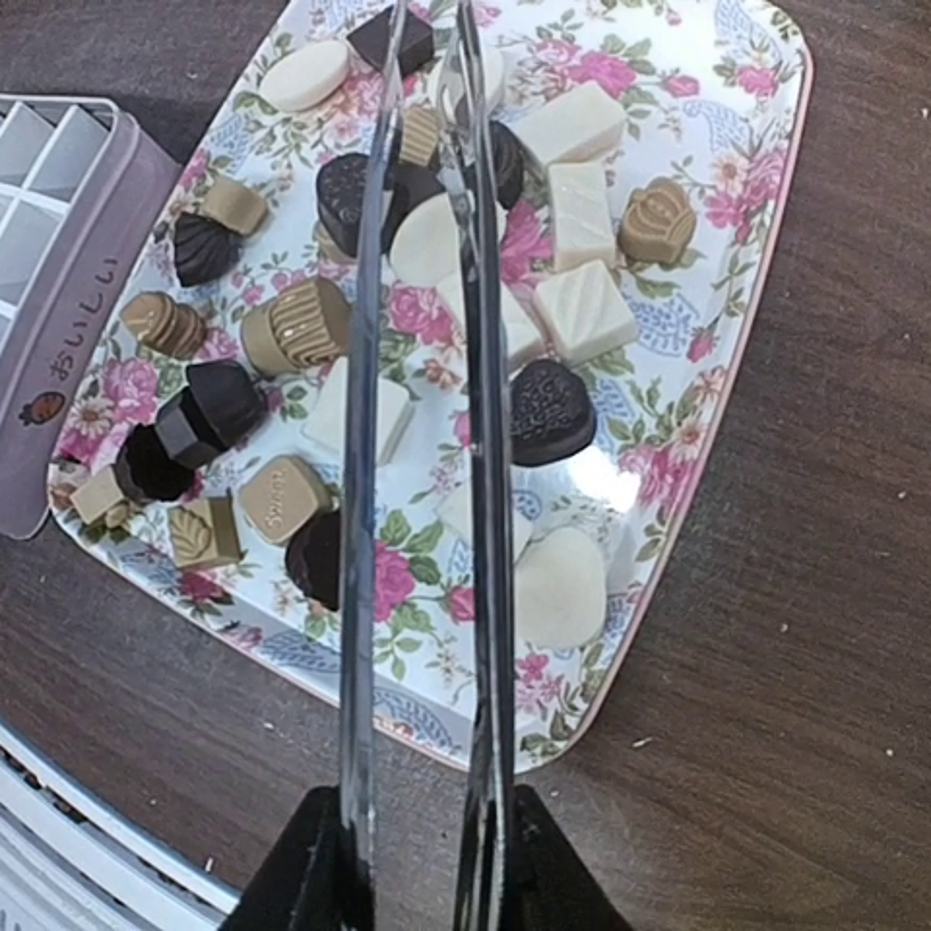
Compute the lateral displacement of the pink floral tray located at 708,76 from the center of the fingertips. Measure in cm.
right 11 cm
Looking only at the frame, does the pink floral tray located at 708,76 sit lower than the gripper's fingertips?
no
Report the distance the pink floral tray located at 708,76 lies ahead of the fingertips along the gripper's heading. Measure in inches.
7 in
